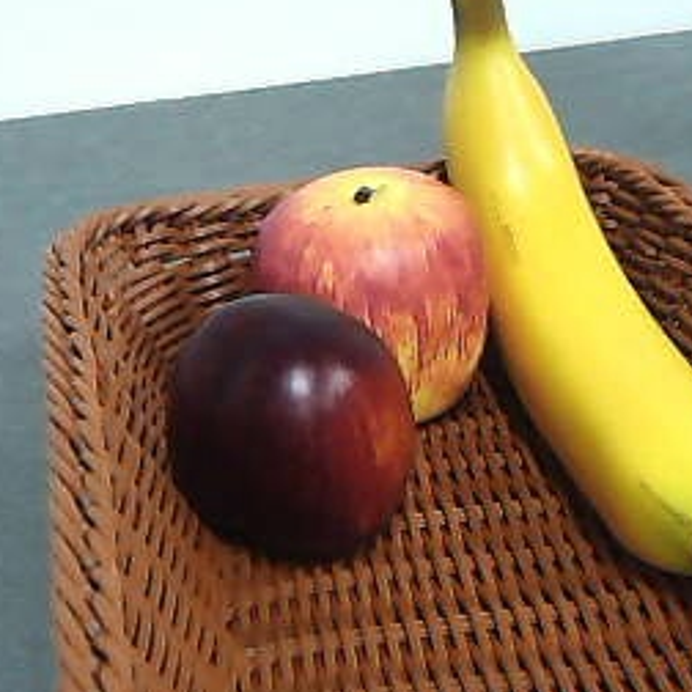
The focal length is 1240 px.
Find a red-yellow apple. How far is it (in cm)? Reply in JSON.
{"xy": [380, 243], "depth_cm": 33.8}
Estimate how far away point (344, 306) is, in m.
0.338
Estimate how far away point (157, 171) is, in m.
0.613
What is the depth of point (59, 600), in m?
0.238
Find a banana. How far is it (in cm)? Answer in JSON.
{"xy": [635, 427], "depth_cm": 30.0}
